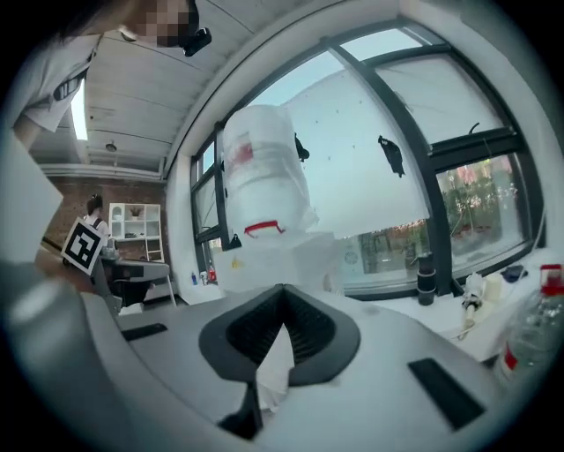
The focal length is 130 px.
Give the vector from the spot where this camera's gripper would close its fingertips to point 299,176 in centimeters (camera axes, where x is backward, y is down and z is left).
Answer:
(-25.7, -18.2, -5.0)

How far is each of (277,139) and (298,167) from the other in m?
0.10

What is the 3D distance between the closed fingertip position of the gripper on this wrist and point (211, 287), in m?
1.94

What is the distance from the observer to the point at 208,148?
1919 mm

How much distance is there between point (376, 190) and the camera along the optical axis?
2.168 ft

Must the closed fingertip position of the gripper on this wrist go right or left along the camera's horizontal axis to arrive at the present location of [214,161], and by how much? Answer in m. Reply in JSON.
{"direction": "left", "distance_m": 0.880}

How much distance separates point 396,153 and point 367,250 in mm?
597

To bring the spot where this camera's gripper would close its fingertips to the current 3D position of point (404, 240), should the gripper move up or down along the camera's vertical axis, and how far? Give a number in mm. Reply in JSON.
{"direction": "down", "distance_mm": 53}

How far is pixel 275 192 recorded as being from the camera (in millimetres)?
323

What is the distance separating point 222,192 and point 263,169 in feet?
4.39

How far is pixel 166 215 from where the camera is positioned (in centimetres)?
245.1

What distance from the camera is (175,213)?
1.84 metres

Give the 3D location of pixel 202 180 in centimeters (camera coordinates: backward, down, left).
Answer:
(-179.9, -63.2, 125.1)

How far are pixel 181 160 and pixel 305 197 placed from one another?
274.6 centimetres

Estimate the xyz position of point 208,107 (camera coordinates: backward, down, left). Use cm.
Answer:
(-126.7, -148.8, 98.3)

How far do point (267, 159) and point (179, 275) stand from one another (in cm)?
267.0

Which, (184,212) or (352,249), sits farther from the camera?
(184,212)

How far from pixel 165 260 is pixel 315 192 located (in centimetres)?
323.6

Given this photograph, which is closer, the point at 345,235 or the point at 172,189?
the point at 345,235

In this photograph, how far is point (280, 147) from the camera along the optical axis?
0.35 m

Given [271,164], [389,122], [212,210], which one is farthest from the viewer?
[212,210]

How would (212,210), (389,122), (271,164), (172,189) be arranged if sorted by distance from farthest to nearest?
(172,189) > (212,210) > (389,122) > (271,164)

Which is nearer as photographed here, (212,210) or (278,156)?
(278,156)

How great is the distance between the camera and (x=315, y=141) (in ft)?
2.80

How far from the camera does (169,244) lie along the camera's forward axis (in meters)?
2.23

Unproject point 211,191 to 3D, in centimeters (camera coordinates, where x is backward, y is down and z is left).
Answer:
(-166.3, -42.0, 98.6)

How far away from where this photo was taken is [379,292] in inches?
24.10
